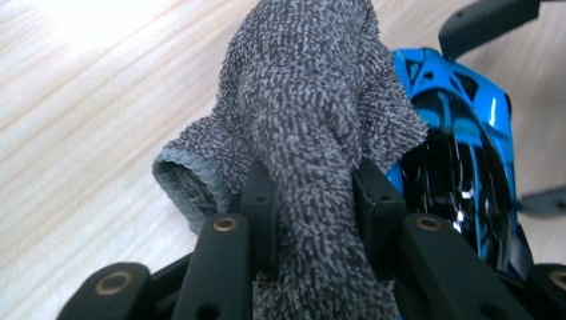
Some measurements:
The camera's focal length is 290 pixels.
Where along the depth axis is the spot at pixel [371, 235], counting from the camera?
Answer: 6.9 centimeters
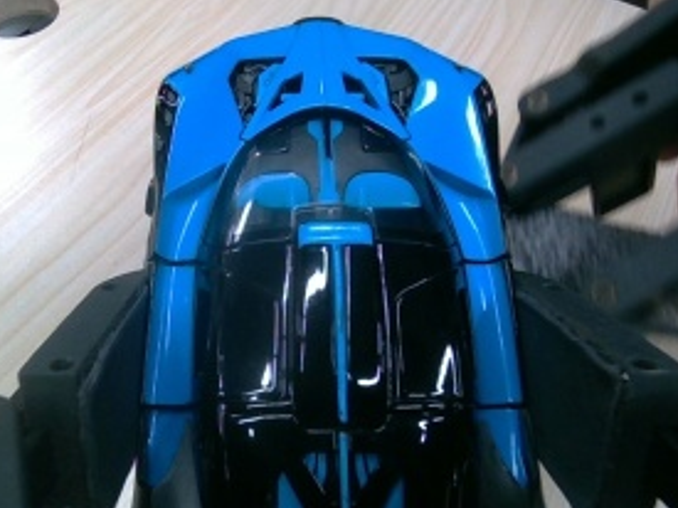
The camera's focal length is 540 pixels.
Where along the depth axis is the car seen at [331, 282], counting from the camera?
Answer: 7.7 centimeters
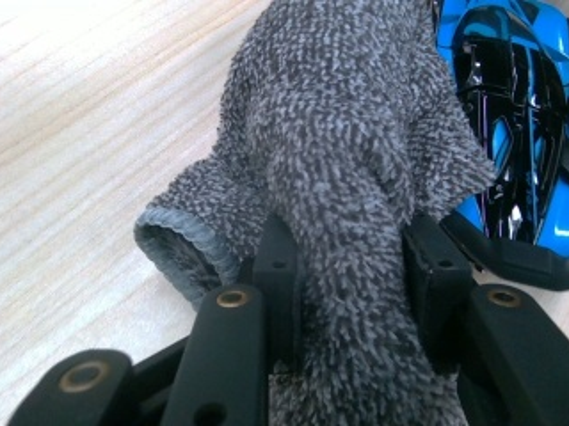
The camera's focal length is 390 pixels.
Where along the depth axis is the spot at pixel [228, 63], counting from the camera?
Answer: 15.7 centimeters
